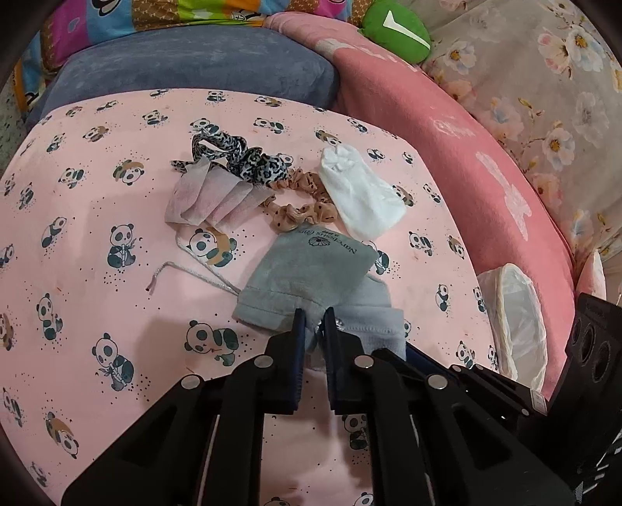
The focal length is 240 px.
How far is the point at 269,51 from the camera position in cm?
40.4

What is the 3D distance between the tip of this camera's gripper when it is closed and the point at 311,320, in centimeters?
0.5

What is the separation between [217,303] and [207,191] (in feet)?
0.242

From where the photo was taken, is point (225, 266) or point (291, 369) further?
point (225, 266)

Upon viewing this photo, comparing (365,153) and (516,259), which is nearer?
(365,153)

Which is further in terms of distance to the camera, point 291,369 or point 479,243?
point 479,243

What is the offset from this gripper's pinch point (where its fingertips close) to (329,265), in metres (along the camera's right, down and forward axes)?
(0.008, -0.028, 0.021)

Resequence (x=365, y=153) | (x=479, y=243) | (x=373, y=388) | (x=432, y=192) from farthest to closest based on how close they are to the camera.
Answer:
(x=479, y=243)
(x=432, y=192)
(x=365, y=153)
(x=373, y=388)

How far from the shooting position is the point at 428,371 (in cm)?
12.1

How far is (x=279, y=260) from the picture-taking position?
159 mm

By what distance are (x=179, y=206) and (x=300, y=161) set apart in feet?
0.449

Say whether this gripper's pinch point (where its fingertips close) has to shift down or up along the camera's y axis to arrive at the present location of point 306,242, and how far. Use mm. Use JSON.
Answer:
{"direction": "up", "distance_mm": 43}

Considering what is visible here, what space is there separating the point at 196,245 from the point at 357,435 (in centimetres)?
18.0

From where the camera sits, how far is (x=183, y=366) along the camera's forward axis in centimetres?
11.8

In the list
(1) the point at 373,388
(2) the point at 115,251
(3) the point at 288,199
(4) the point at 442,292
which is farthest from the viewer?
(4) the point at 442,292

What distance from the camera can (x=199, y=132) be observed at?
0.654ft

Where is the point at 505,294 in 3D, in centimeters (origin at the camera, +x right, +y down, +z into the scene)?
(37.9, 7.9, 36.6)

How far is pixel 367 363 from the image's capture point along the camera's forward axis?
0.258 ft

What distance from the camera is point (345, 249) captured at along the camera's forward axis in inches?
6.27

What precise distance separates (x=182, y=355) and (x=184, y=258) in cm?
6.5

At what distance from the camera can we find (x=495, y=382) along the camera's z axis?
0.104 meters

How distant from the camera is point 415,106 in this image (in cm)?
40.0

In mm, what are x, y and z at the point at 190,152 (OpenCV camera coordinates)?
(-118, -95, 186)

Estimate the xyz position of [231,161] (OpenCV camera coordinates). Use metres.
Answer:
(-0.059, -0.065, 0.151)

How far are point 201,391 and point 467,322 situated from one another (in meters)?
0.271

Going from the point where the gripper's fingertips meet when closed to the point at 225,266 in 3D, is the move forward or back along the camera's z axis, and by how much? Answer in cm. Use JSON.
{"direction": "forward", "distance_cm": 2.7}

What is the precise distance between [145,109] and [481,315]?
48.6cm
